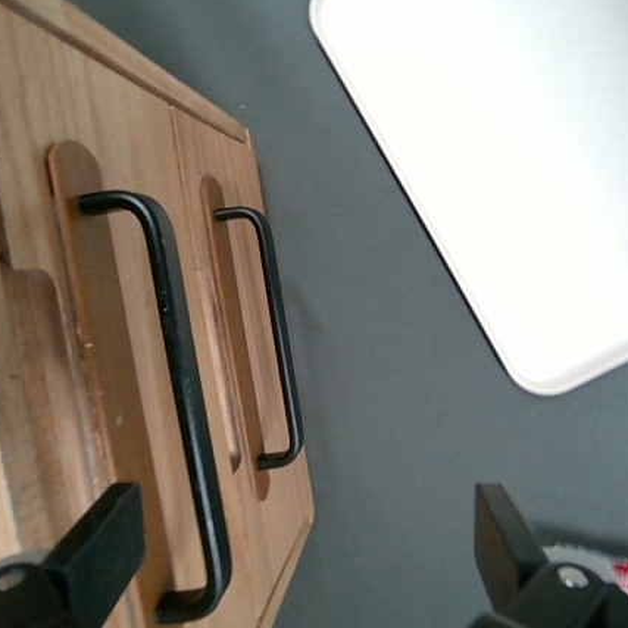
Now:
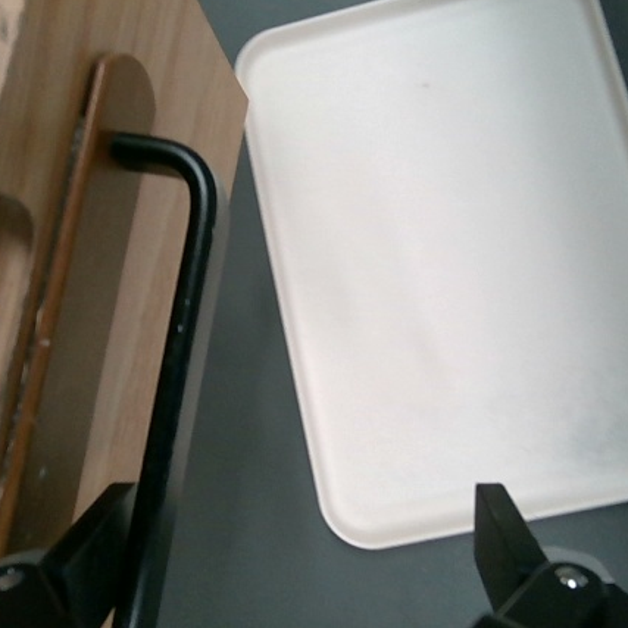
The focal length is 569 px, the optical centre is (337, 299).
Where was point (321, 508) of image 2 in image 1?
[510, 373]
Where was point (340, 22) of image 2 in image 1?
out of view
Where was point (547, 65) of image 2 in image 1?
out of view
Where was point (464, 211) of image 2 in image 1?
[558, 85]
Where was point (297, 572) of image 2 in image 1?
[502, 429]
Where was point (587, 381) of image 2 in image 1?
out of view
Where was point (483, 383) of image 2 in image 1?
[615, 231]
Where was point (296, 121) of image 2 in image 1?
[380, 51]
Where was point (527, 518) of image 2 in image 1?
out of view
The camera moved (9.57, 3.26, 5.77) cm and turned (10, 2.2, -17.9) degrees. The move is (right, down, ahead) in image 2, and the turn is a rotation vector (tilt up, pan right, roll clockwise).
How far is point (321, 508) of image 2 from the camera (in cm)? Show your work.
Same point in image 1: (510, 373)
Lens distortion: small
Corrected for the turn = (510, 373) rotated by (-10, -2.2, 17.9) degrees = (446, 524)
Disparity in x = 446 − 321 = 125 px
Pixels from centre = 446 − 337 = 109 px
Depth = (focal length × move right − pixels from centre × move ahead) / disparity = (569 × 9.57 − 109 × 5.77) / 125 = (5445.33 − 628.93) / 125 = 4816.4 / 125 = 38.5 cm
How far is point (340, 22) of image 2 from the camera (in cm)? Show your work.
Same point in image 1: out of view, so can't triangulate
Depth by eye ≈ 43.3 cm
